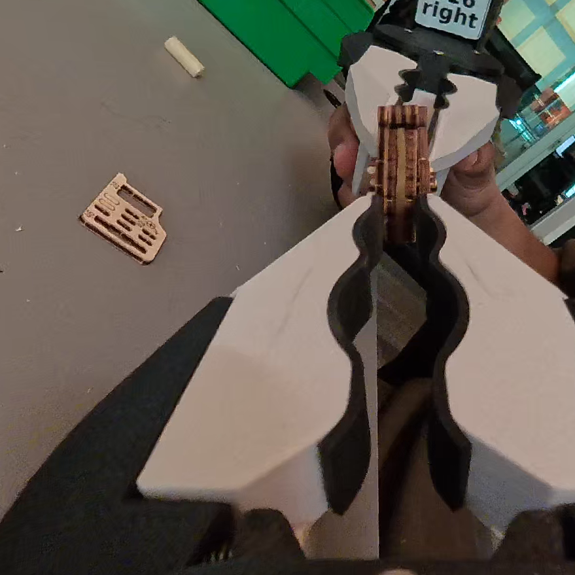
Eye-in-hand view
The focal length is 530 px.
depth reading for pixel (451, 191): 0.318 meters
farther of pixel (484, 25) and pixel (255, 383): Pixel (484, 25)
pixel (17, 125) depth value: 0.218 meters
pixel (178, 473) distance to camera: 0.072 meters
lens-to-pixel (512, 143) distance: 4.333 meters
